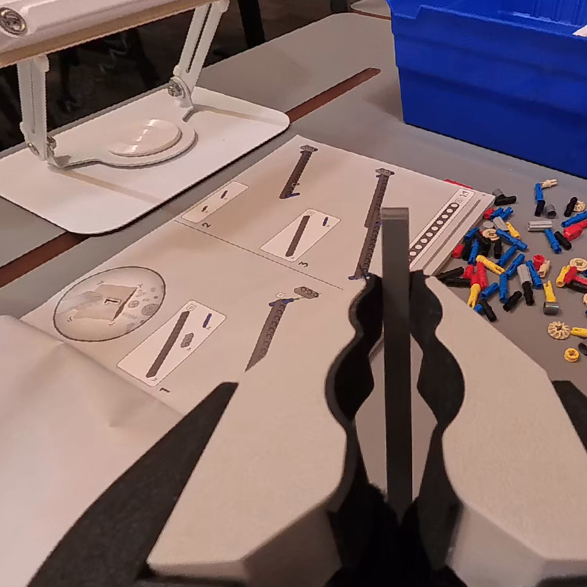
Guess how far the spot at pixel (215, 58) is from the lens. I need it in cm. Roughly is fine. 269 cm
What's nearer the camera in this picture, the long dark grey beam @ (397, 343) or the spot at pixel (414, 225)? the long dark grey beam @ (397, 343)
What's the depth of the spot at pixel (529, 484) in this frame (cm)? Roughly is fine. 7 cm
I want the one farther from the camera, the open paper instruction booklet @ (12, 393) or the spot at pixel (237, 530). the open paper instruction booklet @ (12, 393)
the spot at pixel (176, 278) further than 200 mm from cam yes
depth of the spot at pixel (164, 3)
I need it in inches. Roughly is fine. 14 in
